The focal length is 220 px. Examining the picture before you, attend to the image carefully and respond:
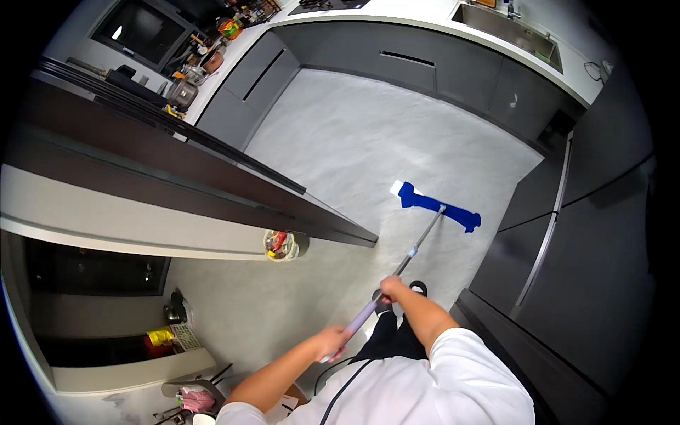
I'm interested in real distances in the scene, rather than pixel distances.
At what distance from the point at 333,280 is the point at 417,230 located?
80.7cm

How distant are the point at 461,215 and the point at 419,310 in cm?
101.5

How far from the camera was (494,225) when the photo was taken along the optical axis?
1.086 meters

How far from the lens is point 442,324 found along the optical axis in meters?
0.373

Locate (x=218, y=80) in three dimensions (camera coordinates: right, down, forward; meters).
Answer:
(-0.955, -1.207, 1.366)

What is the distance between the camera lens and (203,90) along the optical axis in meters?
1.414

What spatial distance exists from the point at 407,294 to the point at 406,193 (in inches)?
38.24

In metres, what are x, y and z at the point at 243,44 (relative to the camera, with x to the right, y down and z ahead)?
(-0.777, -1.585, 1.327)

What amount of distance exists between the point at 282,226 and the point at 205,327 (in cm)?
211.9

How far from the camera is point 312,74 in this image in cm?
181.1

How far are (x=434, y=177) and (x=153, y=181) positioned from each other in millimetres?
1517

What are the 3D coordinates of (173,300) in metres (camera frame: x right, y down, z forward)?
(-1.961, 0.970, 2.056)

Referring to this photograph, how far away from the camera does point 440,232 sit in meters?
1.269

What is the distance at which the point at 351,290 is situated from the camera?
2.001 meters

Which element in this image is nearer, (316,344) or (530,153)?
(316,344)

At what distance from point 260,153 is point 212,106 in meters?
0.652

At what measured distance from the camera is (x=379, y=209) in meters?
1.477

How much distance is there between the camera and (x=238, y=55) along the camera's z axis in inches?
53.07

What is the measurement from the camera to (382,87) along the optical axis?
153.7 cm
